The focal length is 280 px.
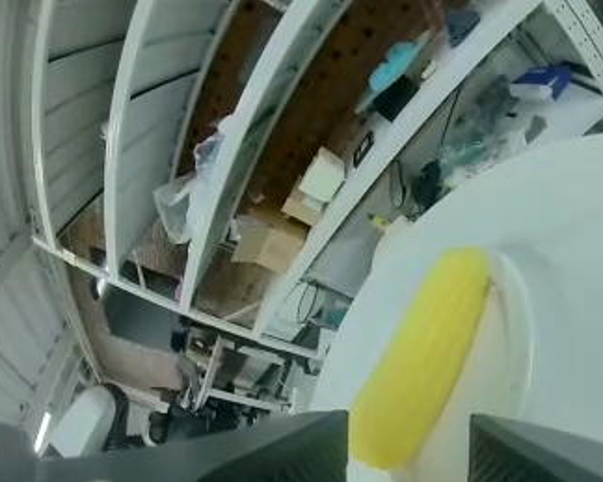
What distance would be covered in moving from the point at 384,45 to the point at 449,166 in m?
0.629

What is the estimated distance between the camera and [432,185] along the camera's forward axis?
1.152m

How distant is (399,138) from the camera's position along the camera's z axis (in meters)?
0.787

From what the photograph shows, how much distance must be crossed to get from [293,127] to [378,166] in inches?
29.70

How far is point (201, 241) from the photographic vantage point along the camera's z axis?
119.7 centimetres

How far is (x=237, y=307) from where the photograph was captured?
8.421ft

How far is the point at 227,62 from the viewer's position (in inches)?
52.57

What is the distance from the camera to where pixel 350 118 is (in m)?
1.371

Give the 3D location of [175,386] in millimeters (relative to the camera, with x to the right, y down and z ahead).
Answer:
(-1754, 1802, 3557)

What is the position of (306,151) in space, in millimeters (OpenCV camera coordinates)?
(11, -476, 1543)

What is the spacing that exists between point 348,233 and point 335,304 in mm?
482

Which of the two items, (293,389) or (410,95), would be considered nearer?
(410,95)

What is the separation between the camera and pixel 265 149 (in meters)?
1.582

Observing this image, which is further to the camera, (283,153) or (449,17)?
(283,153)

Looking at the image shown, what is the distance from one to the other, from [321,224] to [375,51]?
32.34 inches

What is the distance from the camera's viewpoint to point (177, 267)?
2.364 metres

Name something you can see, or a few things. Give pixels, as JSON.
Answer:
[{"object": "plate", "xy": [510, 339]}]

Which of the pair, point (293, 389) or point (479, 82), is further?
point (293, 389)
